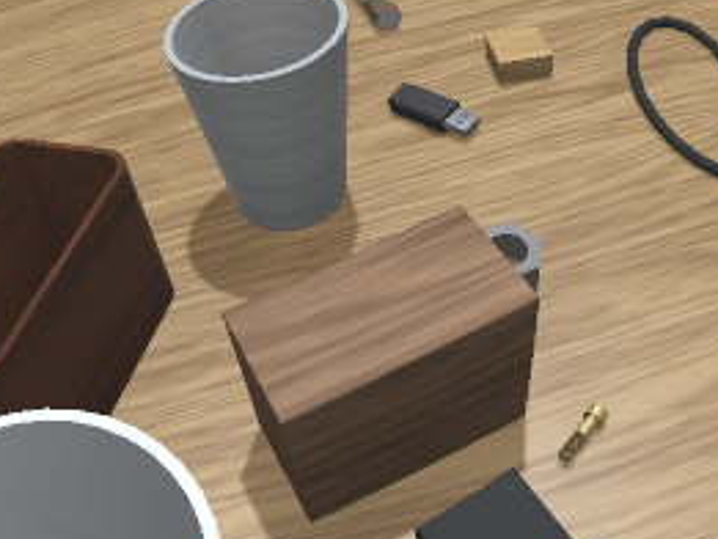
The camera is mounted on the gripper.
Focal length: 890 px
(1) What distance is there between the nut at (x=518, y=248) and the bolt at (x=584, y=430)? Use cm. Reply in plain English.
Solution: Taking depth into account, the nut at (x=518, y=248) and the bolt at (x=584, y=430) are 8.3 centimeters apart.
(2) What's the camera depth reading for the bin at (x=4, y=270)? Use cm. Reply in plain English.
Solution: Looking through the camera, the bin at (x=4, y=270) is about 33.5 centimeters away.
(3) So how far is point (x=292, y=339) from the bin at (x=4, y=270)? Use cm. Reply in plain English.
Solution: The actual distance between point (x=292, y=339) and the bin at (x=4, y=270) is close to 14.9 centimeters.
